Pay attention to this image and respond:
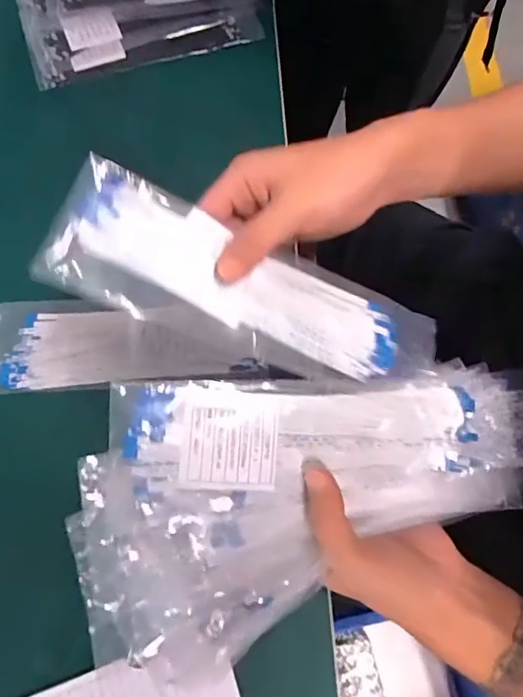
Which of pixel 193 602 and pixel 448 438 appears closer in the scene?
pixel 193 602

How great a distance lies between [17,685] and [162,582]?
0.186 metres

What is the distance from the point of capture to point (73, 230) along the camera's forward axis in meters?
0.260

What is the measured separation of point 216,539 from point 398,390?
0.141 meters

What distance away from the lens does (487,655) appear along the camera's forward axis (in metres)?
0.303

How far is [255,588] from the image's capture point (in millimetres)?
289

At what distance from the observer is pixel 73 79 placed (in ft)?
1.582

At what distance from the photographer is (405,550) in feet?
1.015

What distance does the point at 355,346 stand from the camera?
317 mm

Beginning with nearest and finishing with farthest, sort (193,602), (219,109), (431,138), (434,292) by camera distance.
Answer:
1. (193,602)
2. (431,138)
3. (434,292)
4. (219,109)

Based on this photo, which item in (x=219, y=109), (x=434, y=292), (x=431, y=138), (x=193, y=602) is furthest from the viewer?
(x=219, y=109)

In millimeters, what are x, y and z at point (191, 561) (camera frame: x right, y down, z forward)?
(-39, 114, 280)

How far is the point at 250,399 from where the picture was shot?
0.301m

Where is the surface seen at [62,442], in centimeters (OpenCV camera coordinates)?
(-17.4, 8.0, 43.1)

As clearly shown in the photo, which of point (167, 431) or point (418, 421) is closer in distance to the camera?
point (167, 431)

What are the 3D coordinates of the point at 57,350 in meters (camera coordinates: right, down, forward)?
(-0.175, 0.000, 0.415)

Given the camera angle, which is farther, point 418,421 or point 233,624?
point 418,421

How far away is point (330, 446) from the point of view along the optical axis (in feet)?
1.017

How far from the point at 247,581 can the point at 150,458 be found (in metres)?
0.086

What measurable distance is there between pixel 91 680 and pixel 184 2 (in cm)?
62.7

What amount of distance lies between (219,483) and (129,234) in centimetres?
15.1

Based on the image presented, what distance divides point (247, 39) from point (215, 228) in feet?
1.103

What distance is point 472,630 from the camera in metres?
0.303
